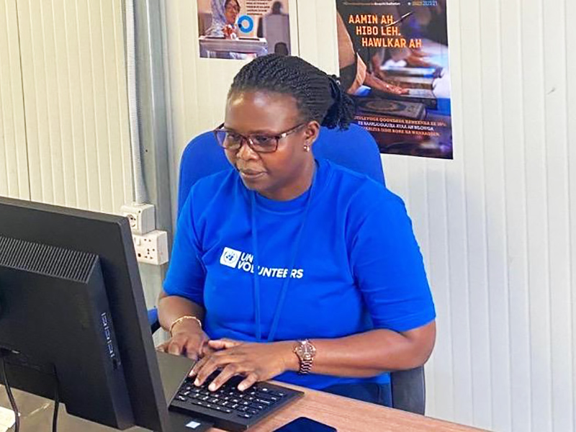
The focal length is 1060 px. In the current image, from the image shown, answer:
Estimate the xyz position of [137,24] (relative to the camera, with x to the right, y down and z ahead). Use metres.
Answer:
(-0.40, -0.51, 2.83)

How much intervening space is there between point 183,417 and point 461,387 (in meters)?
1.08

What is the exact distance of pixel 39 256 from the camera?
1.29m

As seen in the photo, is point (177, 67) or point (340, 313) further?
point (177, 67)

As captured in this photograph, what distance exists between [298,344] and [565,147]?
78 cm

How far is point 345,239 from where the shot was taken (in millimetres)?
1952

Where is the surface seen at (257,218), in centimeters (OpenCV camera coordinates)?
(-6, 0, 202)

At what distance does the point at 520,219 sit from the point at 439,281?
275mm

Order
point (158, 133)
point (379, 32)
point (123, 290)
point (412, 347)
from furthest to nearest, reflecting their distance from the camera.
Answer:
point (158, 133), point (379, 32), point (412, 347), point (123, 290)

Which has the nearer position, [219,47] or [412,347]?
[412,347]

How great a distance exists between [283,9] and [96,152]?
773 millimetres

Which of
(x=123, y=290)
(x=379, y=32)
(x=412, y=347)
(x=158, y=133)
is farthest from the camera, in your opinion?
(x=158, y=133)

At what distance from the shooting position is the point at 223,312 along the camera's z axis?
2048mm

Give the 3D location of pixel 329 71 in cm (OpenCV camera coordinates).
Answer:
(10, -35, 255)

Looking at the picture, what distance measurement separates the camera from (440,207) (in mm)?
2463

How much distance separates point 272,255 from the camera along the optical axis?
198cm

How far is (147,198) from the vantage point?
2.96 metres

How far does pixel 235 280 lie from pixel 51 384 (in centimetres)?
66

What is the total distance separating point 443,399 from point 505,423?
17 centimetres

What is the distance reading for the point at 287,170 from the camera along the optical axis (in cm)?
194

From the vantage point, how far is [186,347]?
1.91 m

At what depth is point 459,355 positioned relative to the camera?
8.26ft

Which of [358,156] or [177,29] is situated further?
[177,29]
